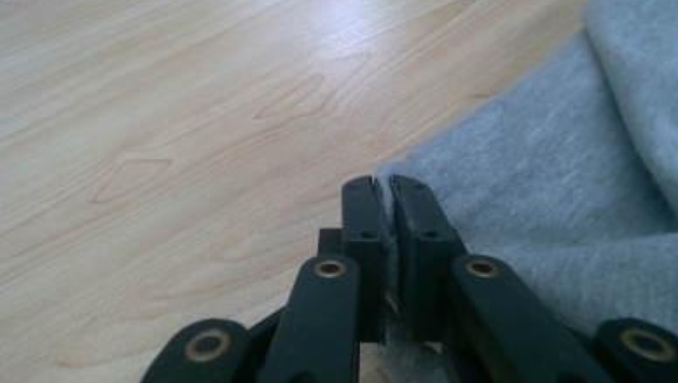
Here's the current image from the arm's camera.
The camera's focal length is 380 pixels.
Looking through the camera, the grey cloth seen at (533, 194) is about 11.2 centimetres away.
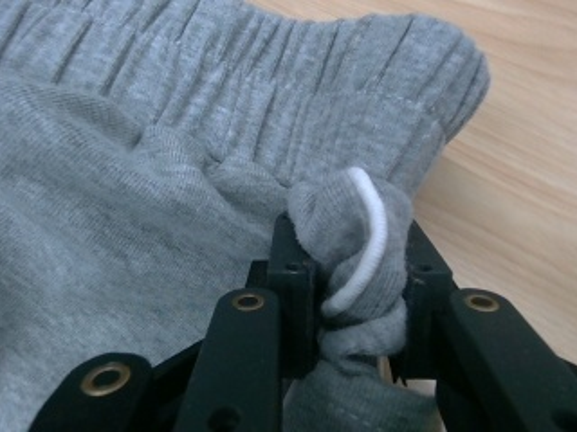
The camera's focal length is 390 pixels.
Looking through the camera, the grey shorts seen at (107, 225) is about 9.7 centimetres away.
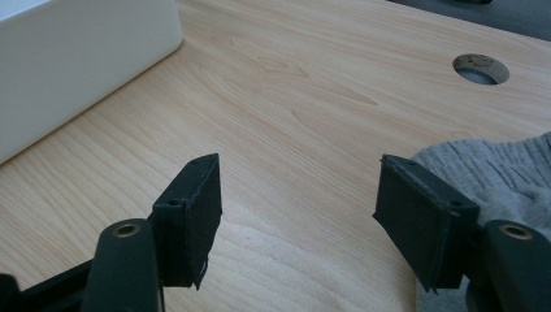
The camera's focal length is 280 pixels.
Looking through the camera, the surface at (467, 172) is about 15.9 centimetres away.
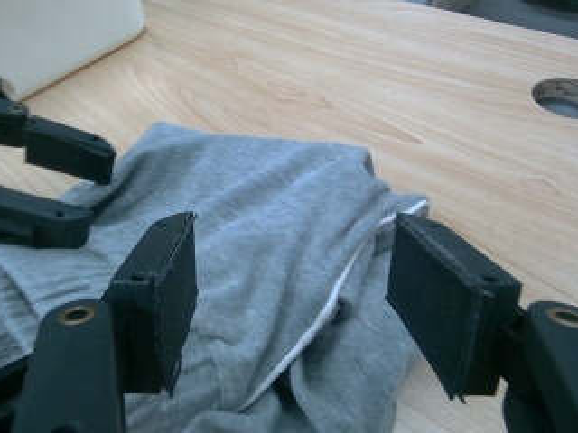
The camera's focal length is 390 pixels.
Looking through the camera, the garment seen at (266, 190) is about 19.5 centimetres away.
